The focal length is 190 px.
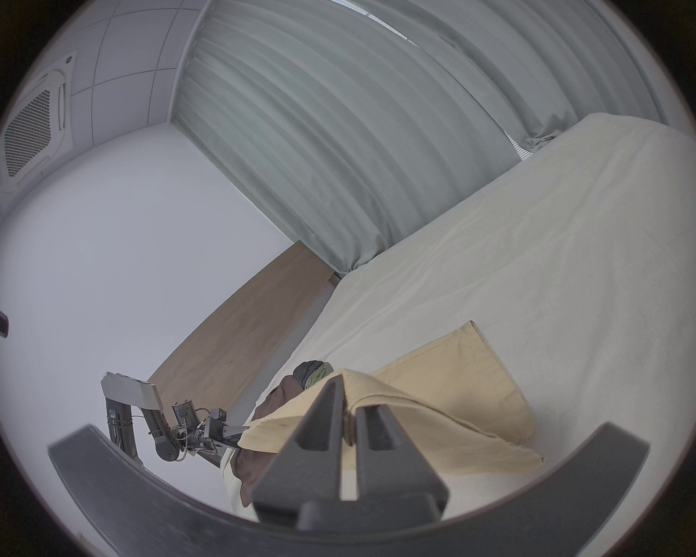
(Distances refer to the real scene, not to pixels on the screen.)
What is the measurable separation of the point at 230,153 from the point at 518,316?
1.882m

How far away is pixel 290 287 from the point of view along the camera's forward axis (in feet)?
4.111

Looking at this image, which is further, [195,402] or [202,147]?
[202,147]

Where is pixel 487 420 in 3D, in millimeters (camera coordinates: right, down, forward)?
(183, 184, 172)

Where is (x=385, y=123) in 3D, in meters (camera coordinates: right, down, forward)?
(0.201, -0.800, 0.783)

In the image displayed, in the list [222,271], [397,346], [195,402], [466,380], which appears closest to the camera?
[466,380]

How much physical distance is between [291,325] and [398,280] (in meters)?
0.738

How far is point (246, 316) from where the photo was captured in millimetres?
1002

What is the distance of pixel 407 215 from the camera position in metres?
1.072

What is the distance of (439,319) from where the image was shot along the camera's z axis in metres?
0.402

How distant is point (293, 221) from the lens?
140.9 centimetres

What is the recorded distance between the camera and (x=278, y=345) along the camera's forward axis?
1.041 metres

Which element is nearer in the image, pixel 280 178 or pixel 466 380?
pixel 466 380

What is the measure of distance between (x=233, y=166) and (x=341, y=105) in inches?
39.54

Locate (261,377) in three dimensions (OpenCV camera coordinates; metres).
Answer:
(-0.464, 0.536, 0.902)

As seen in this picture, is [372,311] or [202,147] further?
[202,147]

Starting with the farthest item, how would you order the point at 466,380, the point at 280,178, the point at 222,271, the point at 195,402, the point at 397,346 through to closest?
1. the point at 280,178
2. the point at 222,271
3. the point at 195,402
4. the point at 397,346
5. the point at 466,380

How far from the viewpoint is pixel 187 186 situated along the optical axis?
3.577ft

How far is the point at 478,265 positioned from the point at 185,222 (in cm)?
160.0

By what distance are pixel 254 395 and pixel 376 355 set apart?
2.560 feet

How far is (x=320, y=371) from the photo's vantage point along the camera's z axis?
0.563m

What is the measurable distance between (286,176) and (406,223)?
2.936ft

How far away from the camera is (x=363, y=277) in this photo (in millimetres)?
1130
